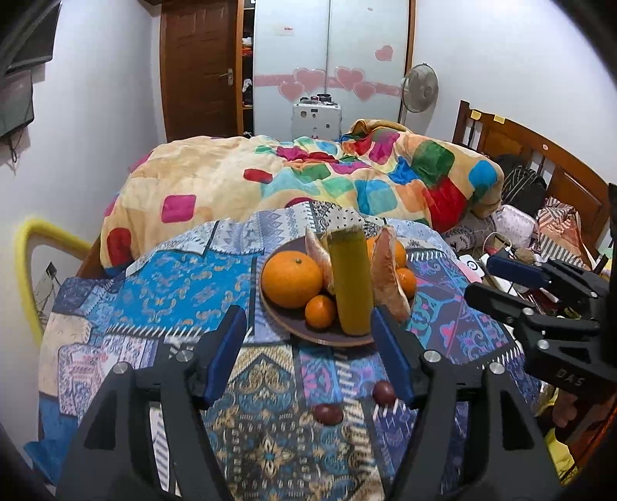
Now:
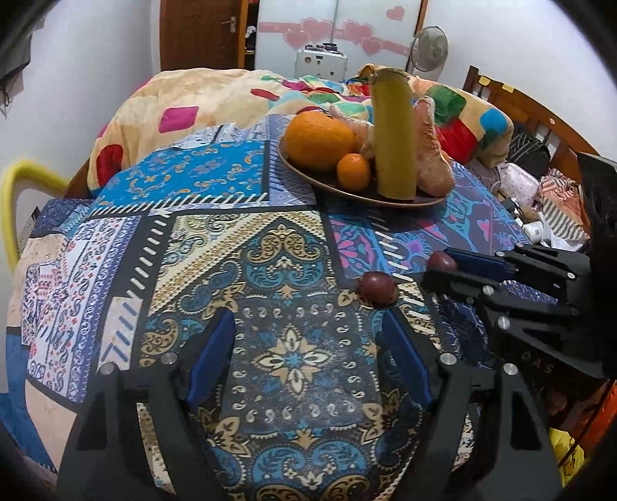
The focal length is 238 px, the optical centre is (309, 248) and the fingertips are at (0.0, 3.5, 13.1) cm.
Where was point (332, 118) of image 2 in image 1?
[300, 262]
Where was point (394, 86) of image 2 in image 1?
[349, 246]
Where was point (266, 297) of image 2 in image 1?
[252, 417]
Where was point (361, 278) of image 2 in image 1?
[316, 408]
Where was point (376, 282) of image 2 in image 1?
[326, 412]
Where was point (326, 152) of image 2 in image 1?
[296, 298]
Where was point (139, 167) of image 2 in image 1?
[148, 284]
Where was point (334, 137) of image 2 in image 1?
[302, 284]
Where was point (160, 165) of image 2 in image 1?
[165, 287]
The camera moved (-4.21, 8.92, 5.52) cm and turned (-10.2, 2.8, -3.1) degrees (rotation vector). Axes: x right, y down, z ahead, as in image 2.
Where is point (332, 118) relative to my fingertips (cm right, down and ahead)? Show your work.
Same point in image 1: (300, 262)
Lens distortion: too large to triangulate
Depth ≈ 19.4 cm
Right of the camera ≈ 2.1 cm
Down from the camera ≈ -12.0 cm
Offset = (right, down, depth) − fingertips = (2.1, -12.0, 19.4) − (0.0, 3.5, 13.1) = (2.1, -15.5, 6.3) cm
Would closing now pinch that exact spot? no
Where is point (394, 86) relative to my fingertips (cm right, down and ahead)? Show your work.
Same point in image 1: (349, 246)
Lens distortion: too large to triangulate
Depth ≈ 14.3 cm
Right of the camera ≈ 6.6 cm
Down from the camera ≈ -12.5 cm
Offset = (right, down, depth) − fingertips = (6.6, -12.5, 14.3) − (0.0, 3.5, 13.1) = (6.6, -16.0, 1.2) cm
Would closing now pinch that exact spot? no
